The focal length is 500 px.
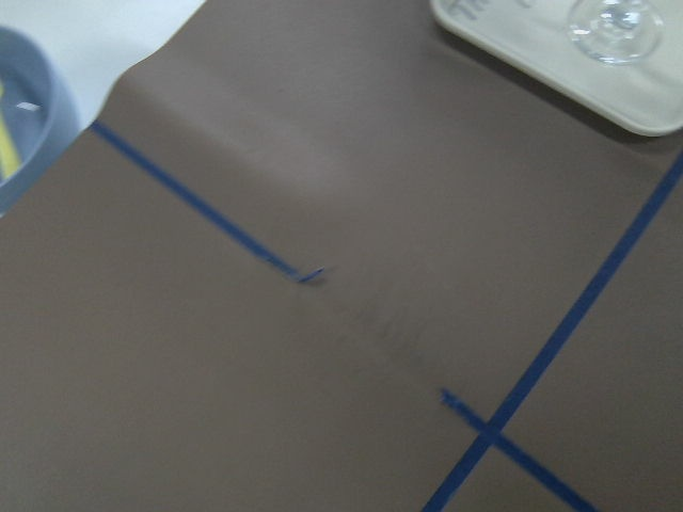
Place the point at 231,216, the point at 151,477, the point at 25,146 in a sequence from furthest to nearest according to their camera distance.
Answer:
the point at 25,146, the point at 231,216, the point at 151,477

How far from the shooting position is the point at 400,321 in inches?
13.86

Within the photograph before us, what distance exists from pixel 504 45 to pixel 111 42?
1.139 ft

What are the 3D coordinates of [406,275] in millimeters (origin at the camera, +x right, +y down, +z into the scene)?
(47, 12, 361)

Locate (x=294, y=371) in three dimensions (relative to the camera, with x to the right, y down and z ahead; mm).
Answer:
(-34, 79, 349)

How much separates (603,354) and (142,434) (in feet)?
1.05

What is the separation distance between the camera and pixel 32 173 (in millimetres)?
407

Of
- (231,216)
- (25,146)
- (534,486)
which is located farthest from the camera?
(25,146)

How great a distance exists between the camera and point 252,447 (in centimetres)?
33.9

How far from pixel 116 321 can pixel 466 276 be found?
0.26 m

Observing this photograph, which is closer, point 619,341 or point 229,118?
point 619,341

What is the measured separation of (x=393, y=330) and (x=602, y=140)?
0.21 metres

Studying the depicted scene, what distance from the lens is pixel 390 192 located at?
379 mm

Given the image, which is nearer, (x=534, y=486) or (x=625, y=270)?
(x=534, y=486)

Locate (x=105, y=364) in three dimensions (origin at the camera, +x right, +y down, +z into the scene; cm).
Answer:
(-17.3, 7.7, 36.2)

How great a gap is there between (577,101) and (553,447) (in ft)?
0.84

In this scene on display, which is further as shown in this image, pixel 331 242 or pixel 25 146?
pixel 25 146

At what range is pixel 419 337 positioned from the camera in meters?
0.35

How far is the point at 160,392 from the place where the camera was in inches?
13.92

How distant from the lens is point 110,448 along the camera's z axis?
0.35 metres

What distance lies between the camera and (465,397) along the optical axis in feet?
1.09

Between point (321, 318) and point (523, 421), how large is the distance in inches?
5.97

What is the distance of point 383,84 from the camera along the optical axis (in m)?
0.41
